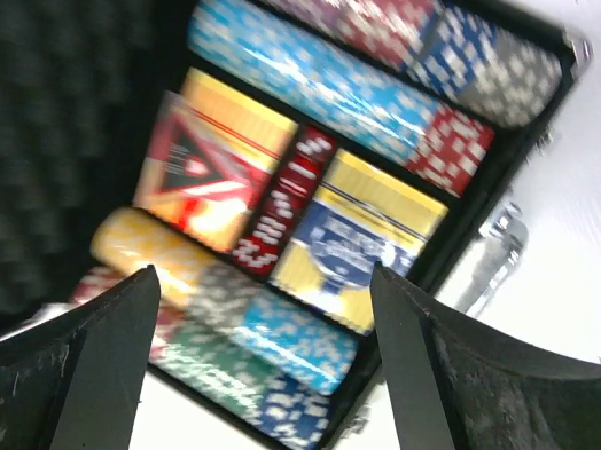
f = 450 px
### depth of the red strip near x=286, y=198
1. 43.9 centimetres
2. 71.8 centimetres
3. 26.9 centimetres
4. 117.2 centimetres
3

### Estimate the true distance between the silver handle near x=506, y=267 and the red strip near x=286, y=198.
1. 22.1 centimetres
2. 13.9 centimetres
2

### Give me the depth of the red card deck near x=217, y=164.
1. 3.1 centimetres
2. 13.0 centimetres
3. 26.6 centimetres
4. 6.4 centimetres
3

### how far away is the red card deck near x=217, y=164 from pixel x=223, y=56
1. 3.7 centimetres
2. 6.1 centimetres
2

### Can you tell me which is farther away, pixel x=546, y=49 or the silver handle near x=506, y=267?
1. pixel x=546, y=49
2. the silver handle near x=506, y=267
2

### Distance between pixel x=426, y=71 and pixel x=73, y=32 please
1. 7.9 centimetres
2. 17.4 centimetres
2

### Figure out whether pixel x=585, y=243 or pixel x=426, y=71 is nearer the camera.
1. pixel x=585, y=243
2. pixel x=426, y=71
2

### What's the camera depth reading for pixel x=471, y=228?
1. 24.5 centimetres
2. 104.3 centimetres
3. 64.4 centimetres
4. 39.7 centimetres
1

